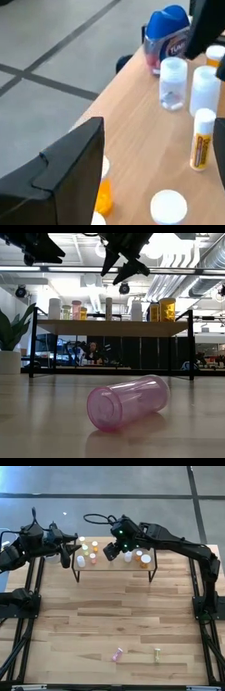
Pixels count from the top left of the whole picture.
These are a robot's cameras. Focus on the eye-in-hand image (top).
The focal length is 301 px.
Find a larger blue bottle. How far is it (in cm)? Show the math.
Position in the image: (165, 36)
Endpoints: (158, 74), (172, 5)
Size in the image = √((172 − 158)² + (74 − 5)²) = 70 px
True size ≈ 9.6 cm
Distance from the camera = focal length × true size ÷ size in the image = 301 × 9.6 ÷ 70 = 41.3 cm
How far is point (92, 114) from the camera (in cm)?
38.2
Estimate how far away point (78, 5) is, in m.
3.195
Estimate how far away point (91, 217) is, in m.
0.088
